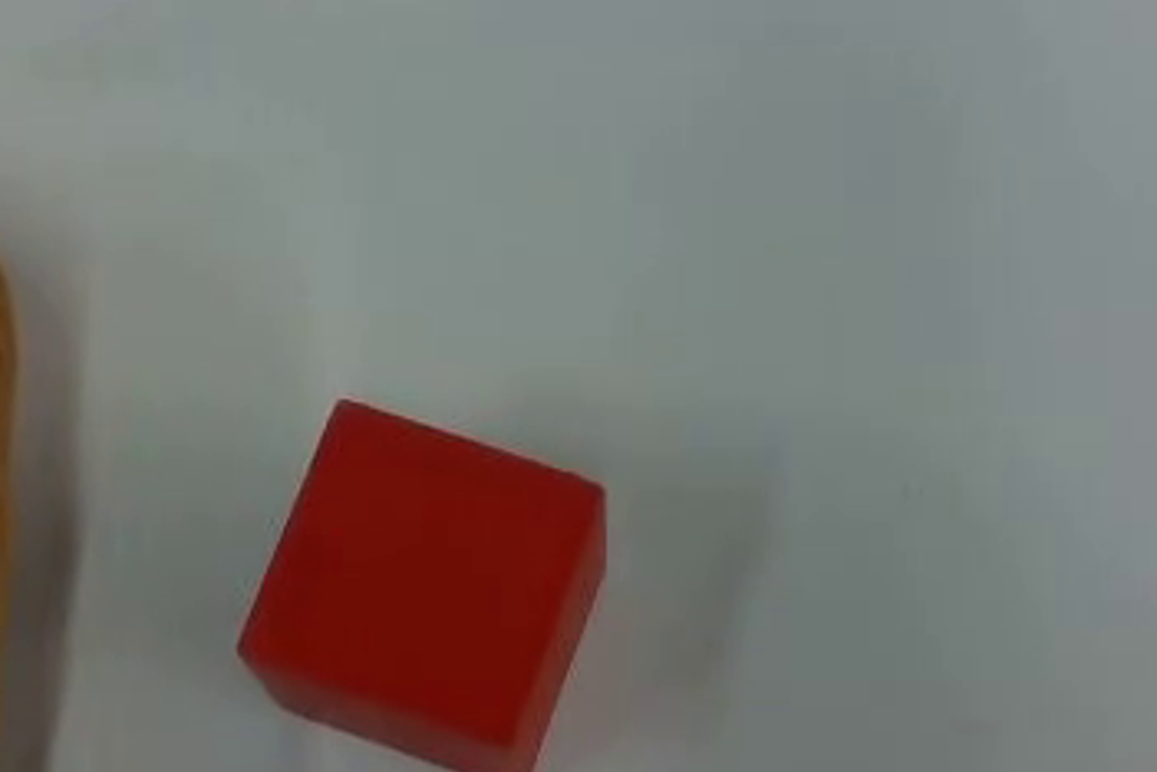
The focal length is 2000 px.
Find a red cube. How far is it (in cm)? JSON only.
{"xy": [420, 615], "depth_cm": 33.3}
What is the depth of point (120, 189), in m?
0.415
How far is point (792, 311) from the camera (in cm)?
39.9
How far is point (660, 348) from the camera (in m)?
0.398
